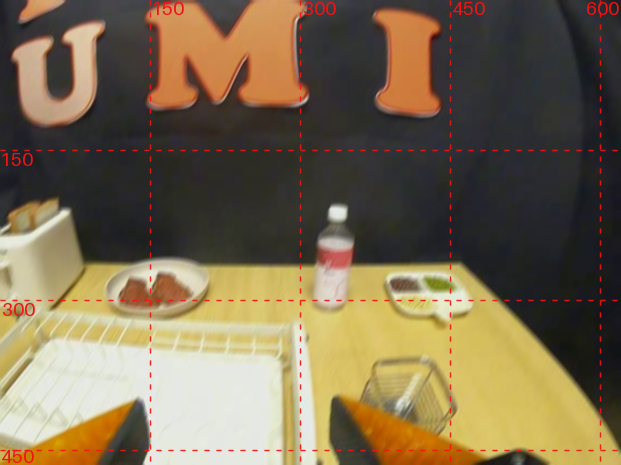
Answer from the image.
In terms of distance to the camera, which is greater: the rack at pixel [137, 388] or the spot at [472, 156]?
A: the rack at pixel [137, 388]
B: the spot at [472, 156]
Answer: B
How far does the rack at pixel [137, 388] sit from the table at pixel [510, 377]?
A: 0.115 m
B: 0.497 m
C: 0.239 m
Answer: B
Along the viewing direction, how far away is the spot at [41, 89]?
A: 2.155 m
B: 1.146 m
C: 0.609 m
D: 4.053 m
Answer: C
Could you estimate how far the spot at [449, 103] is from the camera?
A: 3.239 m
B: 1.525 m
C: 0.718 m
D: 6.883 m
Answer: C
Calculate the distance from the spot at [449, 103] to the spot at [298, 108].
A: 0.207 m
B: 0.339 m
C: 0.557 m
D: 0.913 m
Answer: B
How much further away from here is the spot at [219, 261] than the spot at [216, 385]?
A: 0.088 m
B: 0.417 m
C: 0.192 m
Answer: B
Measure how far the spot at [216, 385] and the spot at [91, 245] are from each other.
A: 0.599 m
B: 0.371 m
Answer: A
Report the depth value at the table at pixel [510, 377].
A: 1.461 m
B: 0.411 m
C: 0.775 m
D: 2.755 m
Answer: B
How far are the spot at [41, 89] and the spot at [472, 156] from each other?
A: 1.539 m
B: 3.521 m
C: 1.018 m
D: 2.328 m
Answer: C
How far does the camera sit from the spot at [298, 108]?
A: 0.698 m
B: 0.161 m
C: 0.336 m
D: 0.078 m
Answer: A
